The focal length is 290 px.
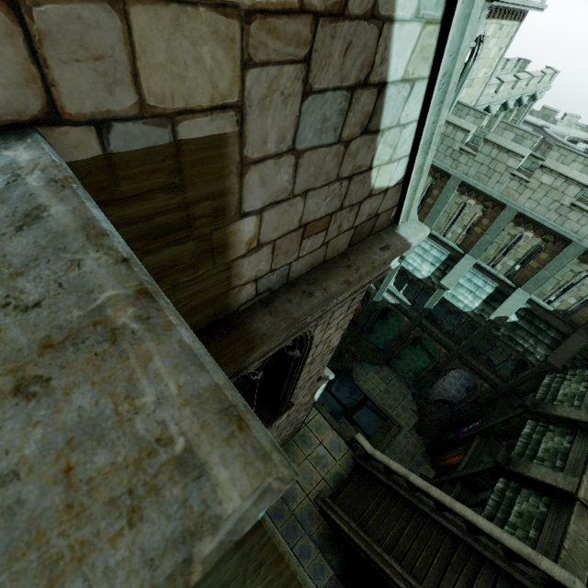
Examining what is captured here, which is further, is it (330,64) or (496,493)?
(496,493)

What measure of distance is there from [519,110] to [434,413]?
28.2 m

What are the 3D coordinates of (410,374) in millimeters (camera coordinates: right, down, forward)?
(9543, 6601, 24141)

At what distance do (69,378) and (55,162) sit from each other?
27.1 inches

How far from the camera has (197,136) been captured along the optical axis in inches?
53.0

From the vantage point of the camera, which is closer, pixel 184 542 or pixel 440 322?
pixel 184 542

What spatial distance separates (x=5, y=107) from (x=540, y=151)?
54159mm

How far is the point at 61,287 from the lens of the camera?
604mm

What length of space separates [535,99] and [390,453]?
106 ft

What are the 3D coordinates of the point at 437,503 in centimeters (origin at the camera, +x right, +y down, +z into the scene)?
(532, 773, 1088)

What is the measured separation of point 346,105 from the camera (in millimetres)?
1864

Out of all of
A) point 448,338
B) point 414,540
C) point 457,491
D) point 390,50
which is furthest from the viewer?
point 448,338

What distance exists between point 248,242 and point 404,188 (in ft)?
6.99

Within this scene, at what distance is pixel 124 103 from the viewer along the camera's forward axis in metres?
1.08

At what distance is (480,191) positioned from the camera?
15.5m

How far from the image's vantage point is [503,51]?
17203mm

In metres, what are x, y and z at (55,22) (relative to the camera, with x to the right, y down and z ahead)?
(-0.69, -0.79, 0.85)

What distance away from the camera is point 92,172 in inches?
45.6

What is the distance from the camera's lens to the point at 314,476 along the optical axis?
13.2m

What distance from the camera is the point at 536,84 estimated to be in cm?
2520

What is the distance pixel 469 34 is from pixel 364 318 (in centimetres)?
2301

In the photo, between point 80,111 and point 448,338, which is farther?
point 448,338

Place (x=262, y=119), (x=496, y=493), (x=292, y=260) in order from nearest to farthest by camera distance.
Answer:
1. (x=262, y=119)
2. (x=292, y=260)
3. (x=496, y=493)
